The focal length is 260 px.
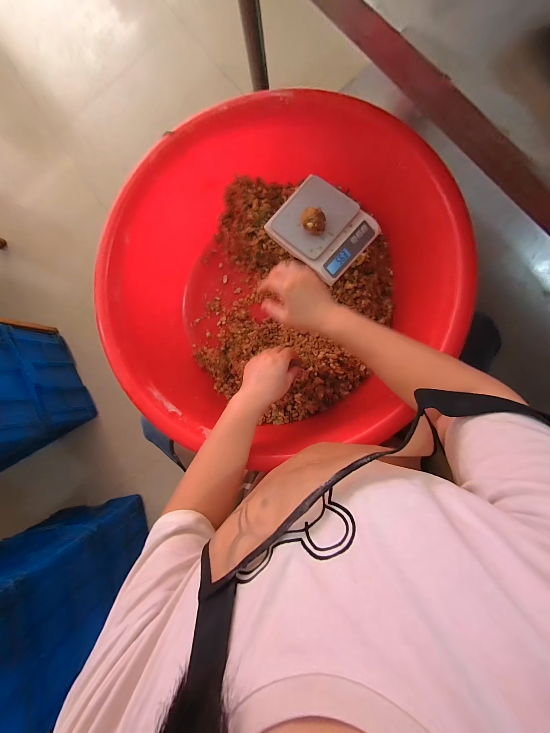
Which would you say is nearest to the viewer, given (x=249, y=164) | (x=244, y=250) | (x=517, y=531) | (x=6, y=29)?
(x=517, y=531)

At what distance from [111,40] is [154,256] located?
1542 millimetres

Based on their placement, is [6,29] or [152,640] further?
[6,29]

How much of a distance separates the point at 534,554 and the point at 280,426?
409 mm

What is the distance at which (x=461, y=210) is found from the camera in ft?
1.313

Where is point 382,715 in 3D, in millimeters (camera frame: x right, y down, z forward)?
(51, 164, 124)

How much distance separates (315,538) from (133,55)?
2018 millimetres

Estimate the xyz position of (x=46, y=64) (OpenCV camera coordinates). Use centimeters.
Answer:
(-104.6, -138.6, 121.0)

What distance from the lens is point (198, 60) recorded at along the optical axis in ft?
4.287

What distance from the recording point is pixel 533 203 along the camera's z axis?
12.17 inches

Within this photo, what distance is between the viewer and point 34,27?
121.5 centimetres

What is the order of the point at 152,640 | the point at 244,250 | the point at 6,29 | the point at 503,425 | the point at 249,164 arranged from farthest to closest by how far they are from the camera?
the point at 6,29
the point at 244,250
the point at 249,164
the point at 503,425
the point at 152,640

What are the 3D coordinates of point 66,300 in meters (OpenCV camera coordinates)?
(-1.075, -0.343, 1.362)

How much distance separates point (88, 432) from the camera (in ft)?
4.211

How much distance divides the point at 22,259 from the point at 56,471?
3.625 ft

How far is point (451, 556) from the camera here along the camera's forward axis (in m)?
0.166

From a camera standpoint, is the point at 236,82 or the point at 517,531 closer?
the point at 517,531

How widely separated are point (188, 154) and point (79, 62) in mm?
1448

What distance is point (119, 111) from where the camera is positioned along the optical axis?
4.123ft

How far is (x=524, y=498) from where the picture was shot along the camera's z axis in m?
0.179

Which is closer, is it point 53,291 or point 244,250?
point 244,250

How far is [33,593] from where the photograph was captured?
2.348ft

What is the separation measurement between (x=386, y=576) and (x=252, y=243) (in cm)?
59.5
